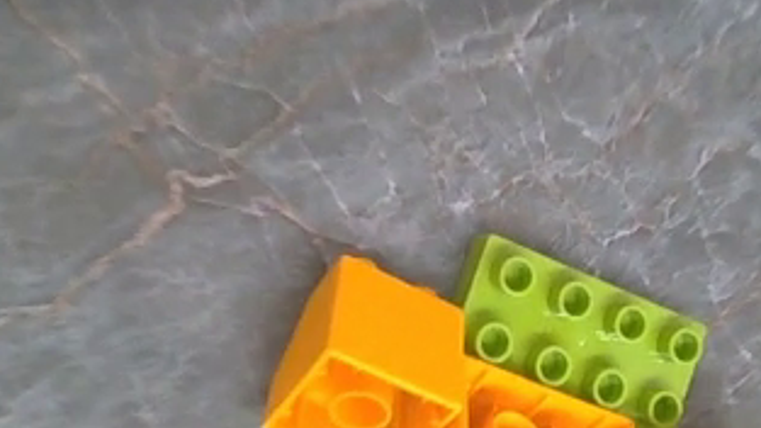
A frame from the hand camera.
Which has fewer pixel columns between it and the image's right edge: the lime green brick at (584, 336) or the end brick at (363, 368)?
The lime green brick
Which direction, right or left as seen in the image, should the end brick at (363, 368) be nudged to get it farther from the lime green brick at (584, 336)?
Left
